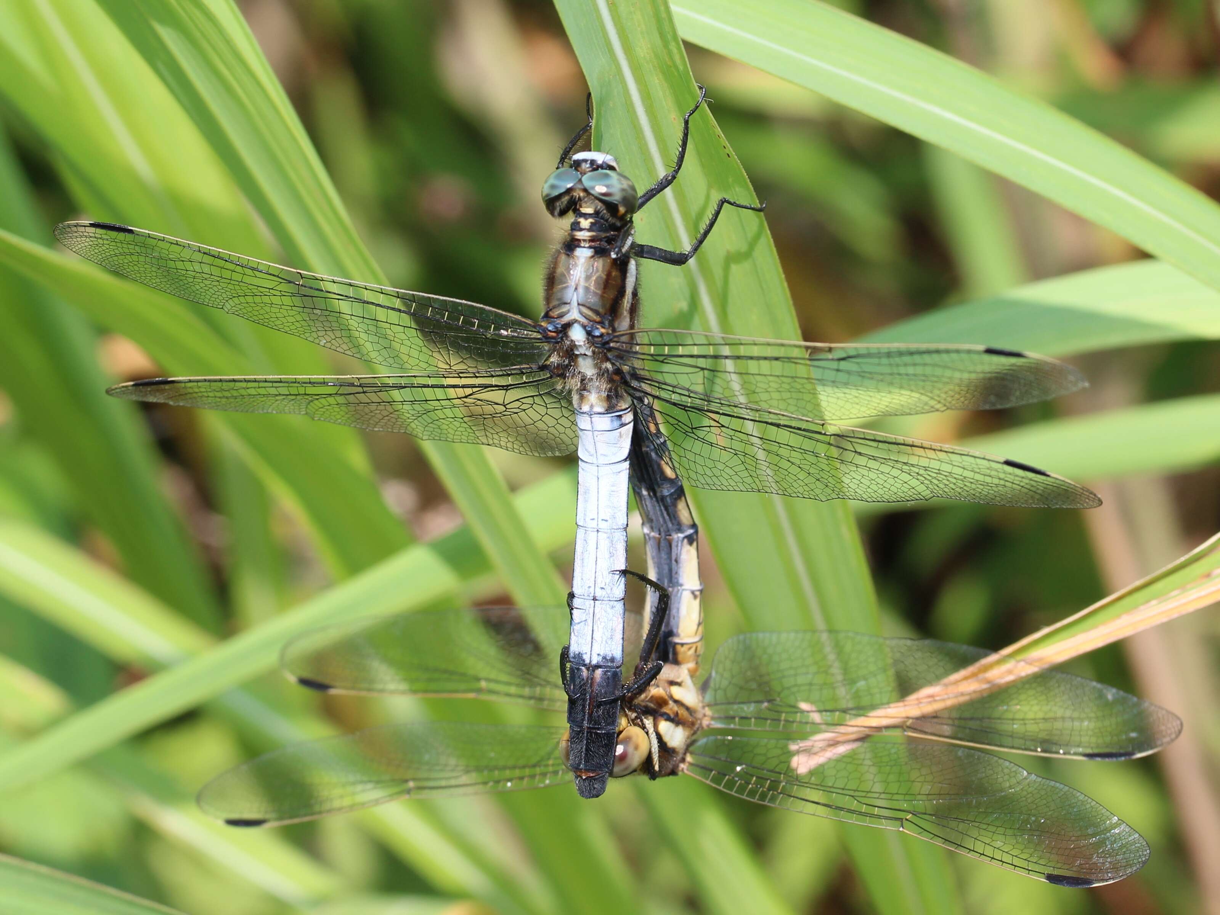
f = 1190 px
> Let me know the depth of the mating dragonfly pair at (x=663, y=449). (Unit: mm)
Approx. 100 mm
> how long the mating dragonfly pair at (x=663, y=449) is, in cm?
Approx. 9.9 cm
